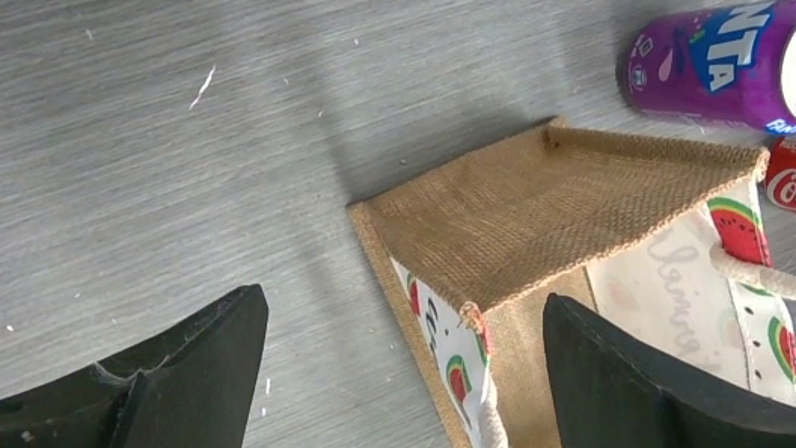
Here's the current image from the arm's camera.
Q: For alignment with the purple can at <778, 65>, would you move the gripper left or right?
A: Right
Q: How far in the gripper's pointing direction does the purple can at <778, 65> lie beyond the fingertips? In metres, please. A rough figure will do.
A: 0.14 m
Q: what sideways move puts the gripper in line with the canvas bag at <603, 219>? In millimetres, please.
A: Right 78 mm
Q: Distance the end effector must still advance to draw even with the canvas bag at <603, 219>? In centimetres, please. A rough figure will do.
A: 7 cm
